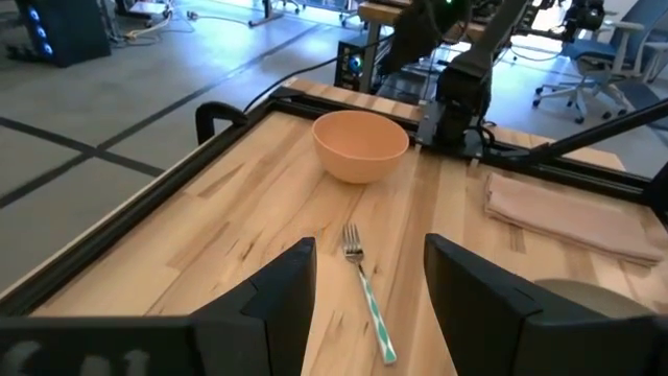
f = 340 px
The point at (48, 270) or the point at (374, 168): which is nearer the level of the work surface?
The point at (48, 270).
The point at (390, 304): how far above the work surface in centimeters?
0.0 cm.
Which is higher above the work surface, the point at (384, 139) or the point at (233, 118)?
The point at (384, 139).
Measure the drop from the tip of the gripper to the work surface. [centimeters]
24.5 cm.
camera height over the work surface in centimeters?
32.8 cm.
